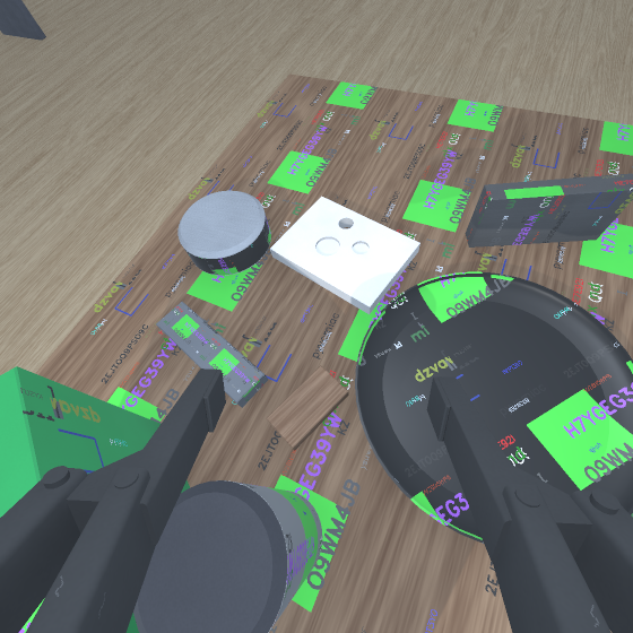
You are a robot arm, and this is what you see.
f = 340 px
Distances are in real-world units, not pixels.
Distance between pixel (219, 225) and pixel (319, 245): 9cm
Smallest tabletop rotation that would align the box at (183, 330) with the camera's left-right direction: 41°
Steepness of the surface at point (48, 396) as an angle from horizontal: 90°
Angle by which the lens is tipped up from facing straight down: 29°
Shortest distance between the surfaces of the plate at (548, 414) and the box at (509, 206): 4cm
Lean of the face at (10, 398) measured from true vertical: 90°
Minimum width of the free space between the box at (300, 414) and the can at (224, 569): 3cm
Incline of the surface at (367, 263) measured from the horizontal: 0°
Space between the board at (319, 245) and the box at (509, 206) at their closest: 5cm
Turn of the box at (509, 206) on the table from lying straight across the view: 1°
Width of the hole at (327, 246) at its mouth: 2cm
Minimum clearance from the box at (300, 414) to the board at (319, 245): 6cm
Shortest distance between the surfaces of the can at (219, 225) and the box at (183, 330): 4cm
